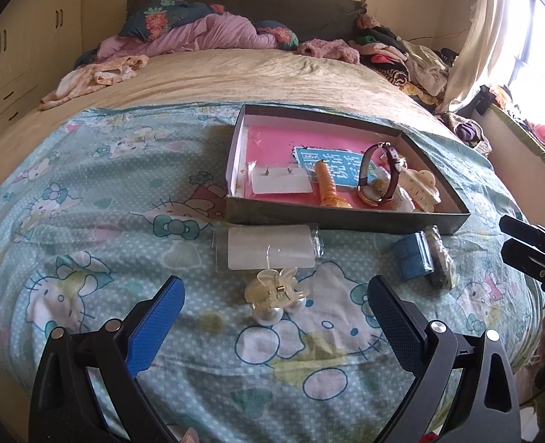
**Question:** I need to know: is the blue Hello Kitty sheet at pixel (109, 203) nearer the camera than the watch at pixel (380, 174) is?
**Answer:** yes

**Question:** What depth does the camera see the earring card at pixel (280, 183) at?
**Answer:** 24.1 cm

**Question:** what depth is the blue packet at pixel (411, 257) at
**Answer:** 19.0 cm

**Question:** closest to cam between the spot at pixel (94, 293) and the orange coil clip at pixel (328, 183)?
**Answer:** the spot at pixel (94, 293)

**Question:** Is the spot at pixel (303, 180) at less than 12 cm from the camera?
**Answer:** no

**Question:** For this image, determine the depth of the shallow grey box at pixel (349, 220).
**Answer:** 19.8 cm

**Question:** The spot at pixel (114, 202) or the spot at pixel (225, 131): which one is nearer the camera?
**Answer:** the spot at pixel (114, 202)

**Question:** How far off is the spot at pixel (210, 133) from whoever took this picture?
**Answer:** 31.4 cm

